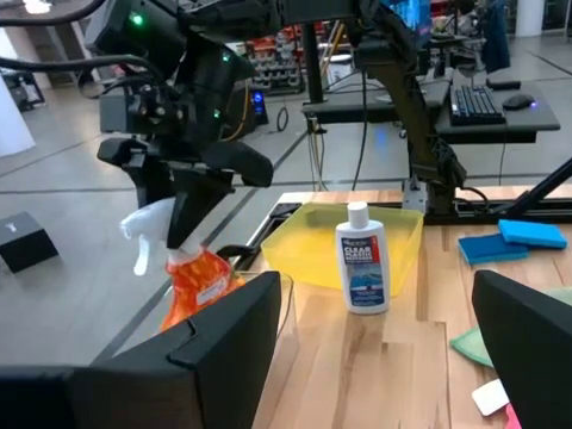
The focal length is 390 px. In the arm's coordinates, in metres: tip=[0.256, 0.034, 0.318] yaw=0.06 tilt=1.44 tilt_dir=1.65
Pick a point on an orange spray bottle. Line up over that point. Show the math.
Orange spray bottle: pixel (204, 279)
Going straight down, the gripper lands: below the image
Gap right in the image ~ -0.178 m
Gap up in the image ~ 0.235 m
Image right, in the arm's axes = (cos(yaw), sin(yaw)) = (cos(0.06), sin(0.06)) = (0.998, 0.060)
Image up, in the arm's axes = (-sin(yaw), cos(yaw)) = (-0.060, 0.998)
Move = gap right * image right + gap up * image up = -0.178 * (0.998, 0.060) + 0.235 * (-0.060, 0.998) = (-0.192, 0.224) m
New position = tip + move = (0.256, 0.034) + (-0.192, 0.224) = (0.064, 0.258) m
Distance to move = sqrt((-0.192)**2 + 0.224**2) = 0.295 m
Lined up to begin with (within 0.02 m)? 0.295 >= 0.02, so no
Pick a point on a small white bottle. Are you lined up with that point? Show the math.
Small white bottle: pixel (360, 234)
Going straight down, the gripper lands: below the image
Gap right in the image ~ -0.016 m
Gap up in the image ~ 0.366 m
Image right, in the arm's axes = (cos(yaw), sin(yaw)) = (cos(0.06), sin(0.06)) = (0.998, 0.060)
Image up, in the arm's axes = (-sin(yaw), cos(yaw)) = (-0.060, 0.998)
Move = gap right * image right + gap up * image up = -0.016 * (0.998, 0.060) + 0.366 * (-0.060, 0.998) = (-0.038, 0.364) m
New position = tip + move = (0.256, 0.034) + (-0.038, 0.364) = (0.218, 0.398) m
Distance to move = sqrt((-0.038)**2 + 0.364**2) = 0.366 m
Lined up (within 0.02 m)? 0.366 >= 0.02, so no
